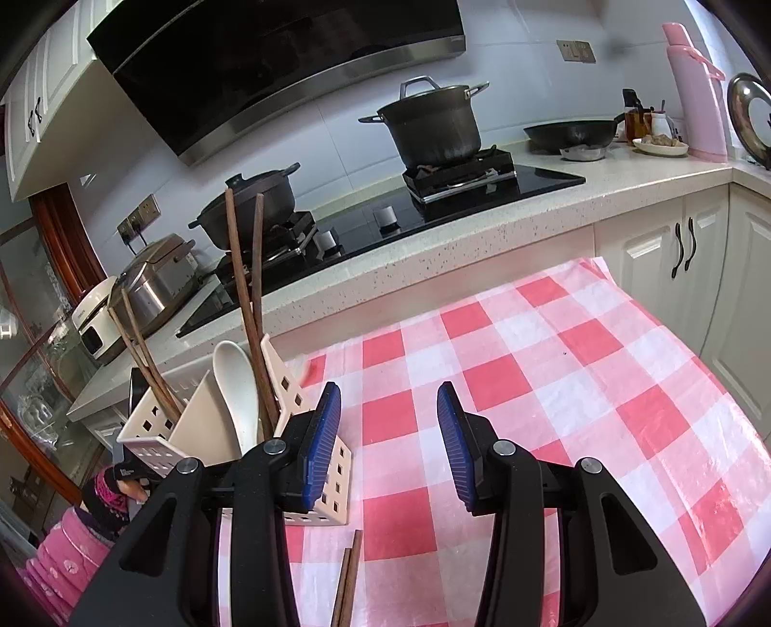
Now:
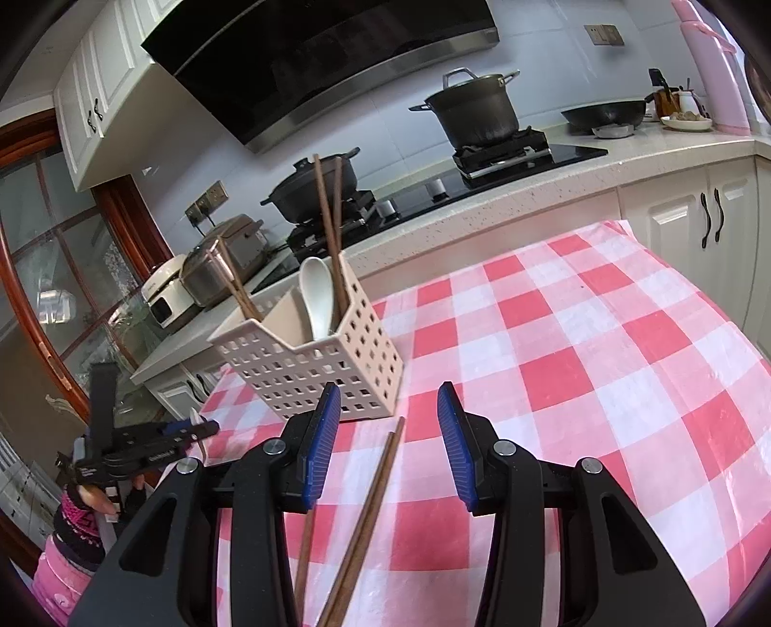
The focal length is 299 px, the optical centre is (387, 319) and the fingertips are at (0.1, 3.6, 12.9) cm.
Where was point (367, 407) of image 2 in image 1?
[315, 519]
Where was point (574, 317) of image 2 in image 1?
[560, 397]
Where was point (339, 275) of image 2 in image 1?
[263, 372]
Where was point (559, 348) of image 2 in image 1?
[541, 436]
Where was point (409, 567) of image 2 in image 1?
out of view
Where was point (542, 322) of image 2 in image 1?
[520, 401]
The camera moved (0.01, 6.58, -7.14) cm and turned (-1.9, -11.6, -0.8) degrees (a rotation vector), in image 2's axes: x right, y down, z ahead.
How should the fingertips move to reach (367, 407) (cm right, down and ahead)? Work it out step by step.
In image 1: (315, 519)
Lens distortion: too large to triangulate
Depth ≈ 27.5 cm
Right of the camera ≈ -1.9 cm
Down from the camera ≈ 8.4 cm
From the fingertips = (right, down, depth) − fingertips = (-1.9, 8.4, 27.5) − (0.1, 3.6, 12.9) = (-2.0, 4.8, 14.6) cm
Between the fingers? no
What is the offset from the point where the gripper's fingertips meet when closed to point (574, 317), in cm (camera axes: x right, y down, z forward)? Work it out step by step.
In image 1: (560, 397)
Lens distortion: too large to triangulate
Depth ≈ 26.3 cm
Right of the camera ≈ 19.2 cm
Down from the camera ≈ -0.2 cm
From the fingertips = (right, down, depth) − fingertips = (19.2, -0.2, 26.3) − (0.1, 3.6, 12.9) = (19.1, -3.8, 13.4) cm
Between the fingers? no
